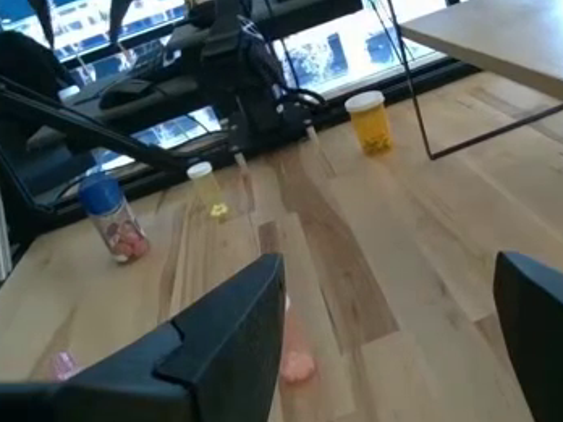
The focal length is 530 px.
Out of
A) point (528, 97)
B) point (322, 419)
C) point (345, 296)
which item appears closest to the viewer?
point (322, 419)

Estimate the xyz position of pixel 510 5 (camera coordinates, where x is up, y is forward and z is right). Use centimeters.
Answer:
(16.6, 39.2, 18.4)

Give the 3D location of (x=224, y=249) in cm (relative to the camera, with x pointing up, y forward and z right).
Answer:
(-3.9, 54.4, -5.6)

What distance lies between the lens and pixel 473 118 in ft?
1.964

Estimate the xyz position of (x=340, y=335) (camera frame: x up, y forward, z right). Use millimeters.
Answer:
(-86, 367, 42)

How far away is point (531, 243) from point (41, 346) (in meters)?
0.434

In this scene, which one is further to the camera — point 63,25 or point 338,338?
point 63,25

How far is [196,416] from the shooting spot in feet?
0.203

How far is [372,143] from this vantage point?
610mm

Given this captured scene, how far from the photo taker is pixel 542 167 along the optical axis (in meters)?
0.452

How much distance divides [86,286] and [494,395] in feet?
1.439

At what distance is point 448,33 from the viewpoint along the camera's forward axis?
388mm

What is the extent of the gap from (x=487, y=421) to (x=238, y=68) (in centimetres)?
55.0

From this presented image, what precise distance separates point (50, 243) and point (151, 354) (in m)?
0.727

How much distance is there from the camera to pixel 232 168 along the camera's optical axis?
2.425ft

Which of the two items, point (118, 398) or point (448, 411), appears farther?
point (448, 411)

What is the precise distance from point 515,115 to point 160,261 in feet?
1.390

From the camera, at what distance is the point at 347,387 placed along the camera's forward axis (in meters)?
0.326

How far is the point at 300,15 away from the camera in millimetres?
1128

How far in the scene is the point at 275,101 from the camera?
2.437ft

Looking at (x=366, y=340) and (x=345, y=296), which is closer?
(x=366, y=340)

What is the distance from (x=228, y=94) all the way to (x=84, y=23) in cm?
304.9

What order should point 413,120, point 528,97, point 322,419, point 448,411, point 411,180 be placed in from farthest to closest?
point 413,120
point 528,97
point 411,180
point 322,419
point 448,411
